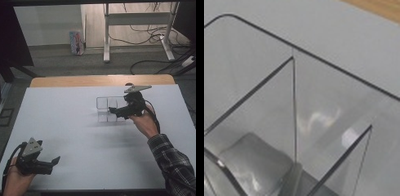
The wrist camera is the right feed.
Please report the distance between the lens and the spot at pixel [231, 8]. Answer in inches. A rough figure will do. Maybe 13 inches.
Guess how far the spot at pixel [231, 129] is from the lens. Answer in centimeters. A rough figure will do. Roughly 14 centimeters from the viewpoint.
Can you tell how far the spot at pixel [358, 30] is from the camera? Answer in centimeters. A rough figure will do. 31 centimeters.
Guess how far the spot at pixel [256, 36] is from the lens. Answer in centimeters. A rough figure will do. Estimated at 16 centimeters.
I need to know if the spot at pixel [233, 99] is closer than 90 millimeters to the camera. Nope.
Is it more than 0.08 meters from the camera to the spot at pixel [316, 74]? Yep.
